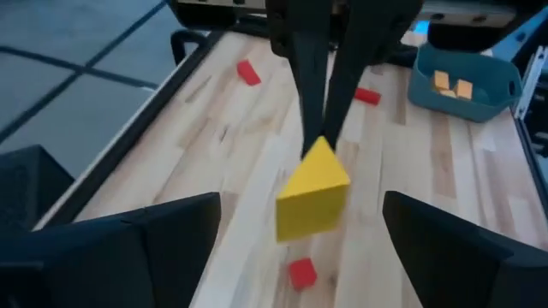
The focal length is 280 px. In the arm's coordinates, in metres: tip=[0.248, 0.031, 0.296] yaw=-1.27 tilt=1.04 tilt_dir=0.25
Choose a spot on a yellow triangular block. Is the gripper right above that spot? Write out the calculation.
Yellow triangular block: pixel (313, 190)
Going straight down, the gripper lands at: (302, 205)
Offset right in the image ≈ 0.003 m
Offset up in the image ≈ 0.004 m
Image right, in the arm's axes = (cos(yaw), sin(yaw)) = (cos(-1.27), sin(-1.27)) = (0.296, -0.955)
Image up, in the arm's axes = (-sin(yaw), cos(yaw)) = (0.955, 0.296)
Move = offset right * image right + offset up * image up = 0.003 * (0.296, -0.955) + 0.004 * (0.955, 0.296) = (0.005, -0.002) m
Goal = tip + move = (0.248, 0.031) + (0.005, -0.002) = (0.253, 0.029) m
Distance to move = sqrt(0.005^2 + (-0.002)^2) = 0.005 m
Lined up (within 0.02 m)? 0.005 < 0.02, so yes
